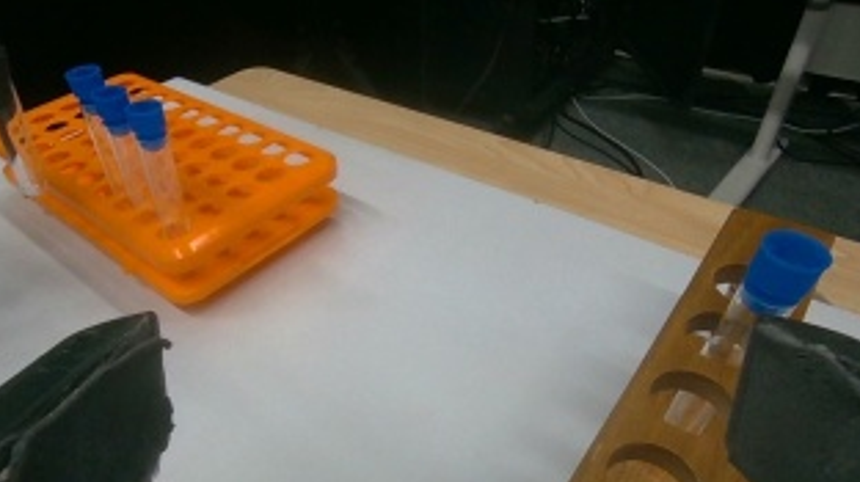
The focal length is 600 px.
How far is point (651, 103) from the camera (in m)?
1.810
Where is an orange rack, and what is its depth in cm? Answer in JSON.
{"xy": [257, 174], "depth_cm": 35.1}
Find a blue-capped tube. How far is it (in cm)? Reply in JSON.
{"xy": [144, 111], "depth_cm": 27.2}
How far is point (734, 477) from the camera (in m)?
0.150
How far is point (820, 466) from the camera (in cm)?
7.2
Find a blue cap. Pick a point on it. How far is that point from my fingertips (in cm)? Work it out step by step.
Where the fingertips would meet: pixel (432, 340), depth ≈ 11.2 cm
Blue cap: pixel (792, 257), depth ≈ 15.2 cm
Ahead = object depth - fingertip depth = 15.2 - 11.2 = 4.0 cm
Right of the fingertips ≈ 9.5 cm
Down from the fingertips ≈ -1.9 cm
Total distance = √(ahead² + right² + down²) = √(4.0² + 9.5² + (-1.9)²) = 10.5 cm
